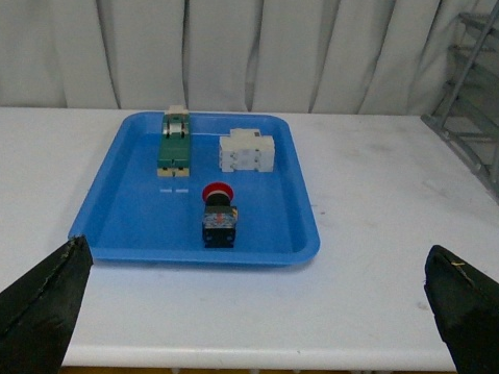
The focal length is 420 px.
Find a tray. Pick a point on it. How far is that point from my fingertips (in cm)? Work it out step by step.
Where the fingertips would meet: pixel (249, 241), depth ~ 10.2 cm
Tray: pixel (138, 216), depth ~ 51.6 cm
Ahead = object depth - fingertip depth = 51.6 - 10.2 = 41.4 cm
Right of the fingertips ~ -10.2 cm
Down from the fingertips ~ 5.5 cm
Straight-line distance = sqrt(ahead**2 + right**2 + down**2) = sqrt(41.4**2 + (-10.2)**2 + 5.5**2) = 43.0 cm
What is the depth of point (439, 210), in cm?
53.4
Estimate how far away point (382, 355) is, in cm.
36.3
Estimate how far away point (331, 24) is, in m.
0.67
